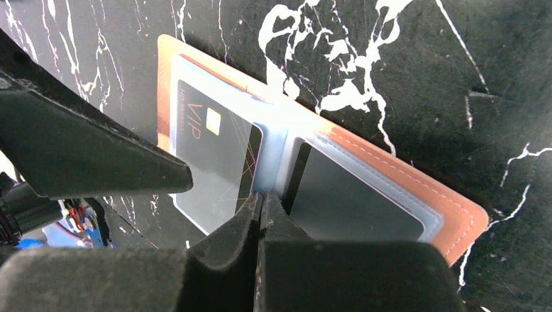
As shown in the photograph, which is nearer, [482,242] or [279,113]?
[482,242]

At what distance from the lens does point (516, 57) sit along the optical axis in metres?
0.078

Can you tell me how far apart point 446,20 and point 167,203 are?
8.17 inches

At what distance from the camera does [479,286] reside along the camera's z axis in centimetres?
10.4

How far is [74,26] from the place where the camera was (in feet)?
0.735

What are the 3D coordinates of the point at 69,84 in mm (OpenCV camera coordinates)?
(-180, -62, 268)

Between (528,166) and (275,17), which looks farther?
(275,17)

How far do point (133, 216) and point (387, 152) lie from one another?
0.255m

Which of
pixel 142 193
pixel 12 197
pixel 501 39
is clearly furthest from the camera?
pixel 12 197

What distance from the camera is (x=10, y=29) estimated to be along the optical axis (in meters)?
0.312

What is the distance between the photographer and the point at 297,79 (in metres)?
0.121

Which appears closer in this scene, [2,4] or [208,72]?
[208,72]

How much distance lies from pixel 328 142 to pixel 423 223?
1.66 inches

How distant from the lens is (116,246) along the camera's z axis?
1.178 ft

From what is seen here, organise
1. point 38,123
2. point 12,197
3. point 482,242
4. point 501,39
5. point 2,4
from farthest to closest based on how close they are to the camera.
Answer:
point 12,197, point 2,4, point 38,123, point 482,242, point 501,39

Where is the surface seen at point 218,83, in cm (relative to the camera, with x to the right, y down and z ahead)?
(-2.6, -3.2, 13.7)

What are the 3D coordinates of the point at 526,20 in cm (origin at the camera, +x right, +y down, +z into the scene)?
(6.1, -3.3, 7.4)

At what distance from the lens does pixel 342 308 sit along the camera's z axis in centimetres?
2.9

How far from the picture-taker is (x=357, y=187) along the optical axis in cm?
11.0

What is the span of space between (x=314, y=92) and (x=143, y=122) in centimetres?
13.8

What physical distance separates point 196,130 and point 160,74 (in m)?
0.046

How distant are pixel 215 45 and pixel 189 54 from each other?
1.8 centimetres

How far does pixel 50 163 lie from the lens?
133 millimetres
